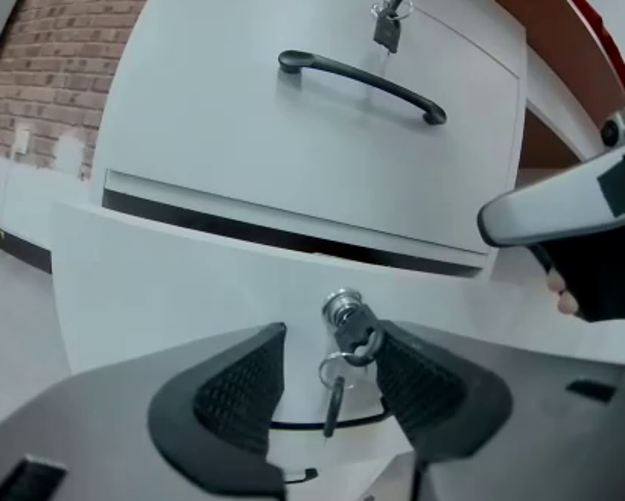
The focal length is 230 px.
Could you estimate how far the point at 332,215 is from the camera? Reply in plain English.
The point at 332,215 appears at a camera distance of 13.8 centimeters.
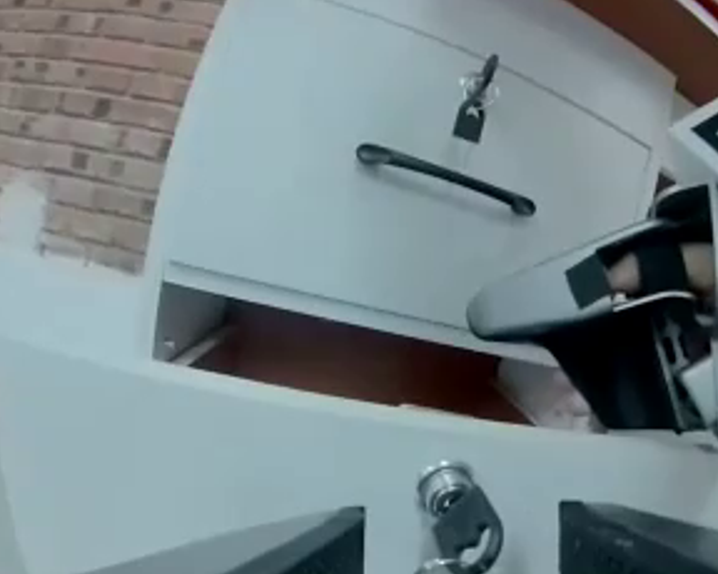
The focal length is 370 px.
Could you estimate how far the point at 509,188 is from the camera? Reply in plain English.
The point at 509,188 appears at a camera distance of 22.3 centimeters.
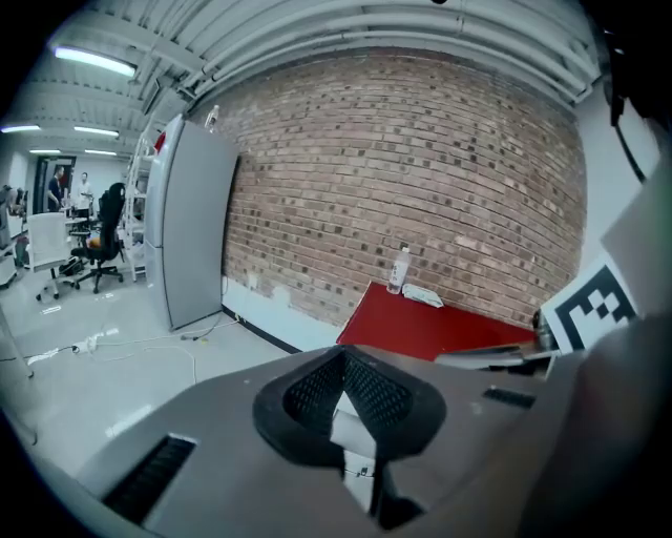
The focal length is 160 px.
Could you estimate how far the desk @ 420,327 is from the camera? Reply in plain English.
The desk @ 420,327 appears at a camera distance of 46.6 centimeters.
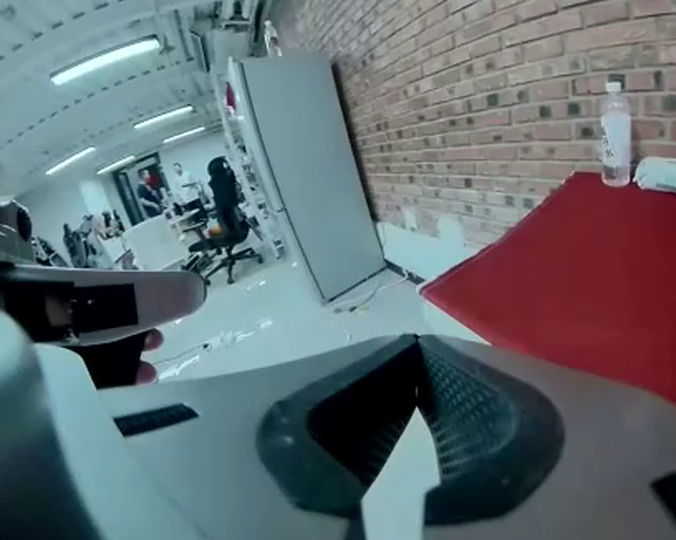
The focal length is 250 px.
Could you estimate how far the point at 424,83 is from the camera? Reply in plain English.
The point at 424,83 appears at a camera distance of 74.4 centimeters.
